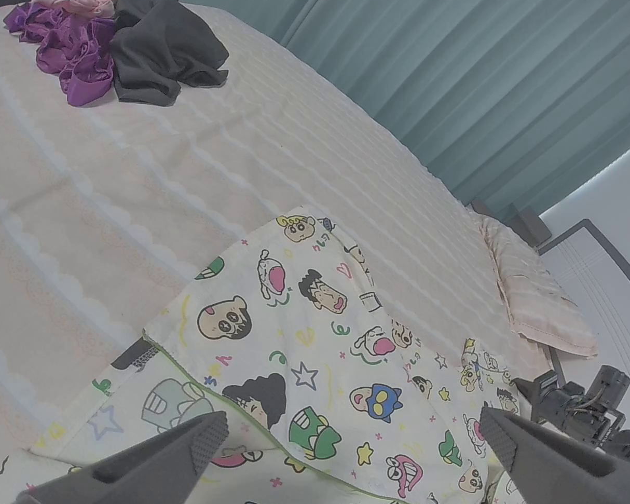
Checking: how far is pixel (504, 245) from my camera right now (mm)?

About 887 mm.

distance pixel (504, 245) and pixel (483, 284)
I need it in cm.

About 36.4 cm.

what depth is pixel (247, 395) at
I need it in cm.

About 18.2 cm.

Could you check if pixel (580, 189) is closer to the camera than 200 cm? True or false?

True.

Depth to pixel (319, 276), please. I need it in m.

About 0.317 m.

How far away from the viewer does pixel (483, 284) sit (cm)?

About 65.9 cm.

